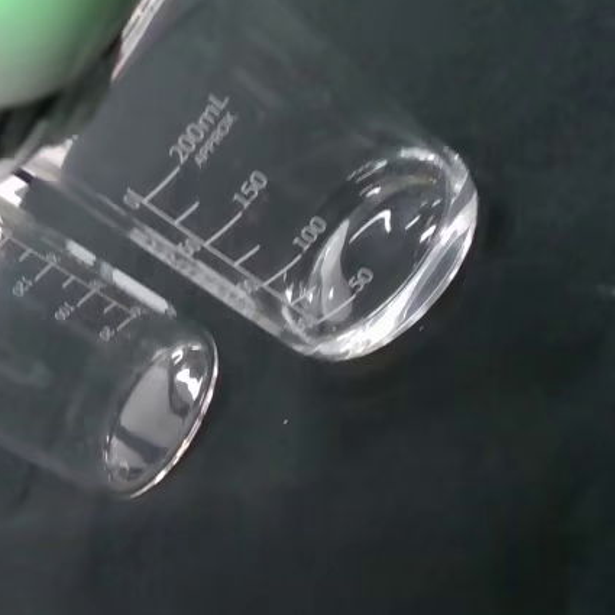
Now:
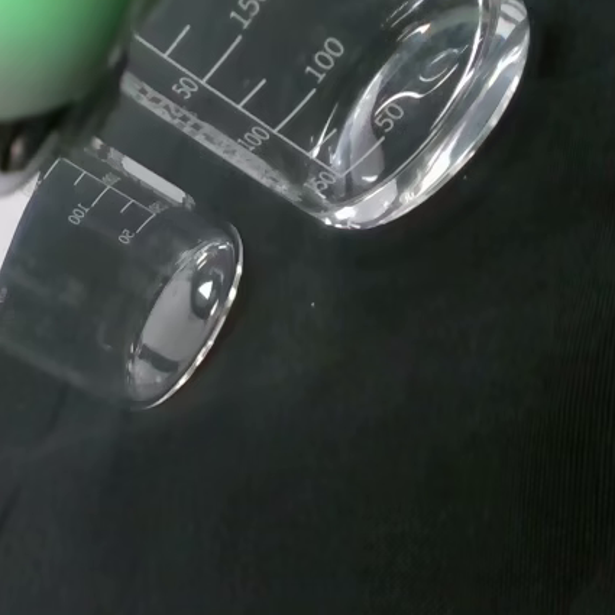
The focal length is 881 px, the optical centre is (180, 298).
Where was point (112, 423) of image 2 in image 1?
[88, 508]
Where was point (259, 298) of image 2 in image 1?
[234, 407]
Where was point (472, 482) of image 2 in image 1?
[431, 611]
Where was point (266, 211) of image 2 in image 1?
[239, 322]
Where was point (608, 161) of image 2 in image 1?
[543, 339]
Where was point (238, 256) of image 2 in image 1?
[213, 360]
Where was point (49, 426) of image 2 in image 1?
[21, 502]
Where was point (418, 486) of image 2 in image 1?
[385, 609]
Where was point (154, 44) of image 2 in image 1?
[164, 211]
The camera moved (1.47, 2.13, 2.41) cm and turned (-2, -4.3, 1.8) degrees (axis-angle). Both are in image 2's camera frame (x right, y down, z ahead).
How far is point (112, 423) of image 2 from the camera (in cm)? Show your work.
In image 1: (88, 508)
Lens distortion: small
With the camera's turn undone = (88, 508) rotated by (2, 4.3, -1.8) degrees = (161, 477)
Parallax in y = 477 − 423 = 54 px
Pixels from centre = 477 − 298 = 179 px
Depth = (focal length × move down − pixels from centre × move ahead) ÷ parallax = (881 × 2.13 − 179 × 2.41) ÷ 54 = (1876.53 − 431.39) ÷ 54 = 1445.14 ÷ 54 = 26.8 cm
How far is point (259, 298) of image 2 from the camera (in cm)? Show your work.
In image 1: (234, 407)
Lens distortion: small
With the camera's turn undone = (234, 407) rotated by (2, 4.3, -1.8) degrees = (303, 374)
Parallax in y = 374 − 298 = 76 px
Pixels from centre = 374 − 298 = 76 px
Depth = (focal length × move down − pixels from centre × move ahead) ÷ parallax = (881 × 2.13 − 76 × 2.41) ÷ 76 = (1876.53 − 183.16) ÷ 76 = 1693.37 ÷ 76 = 22.3 cm
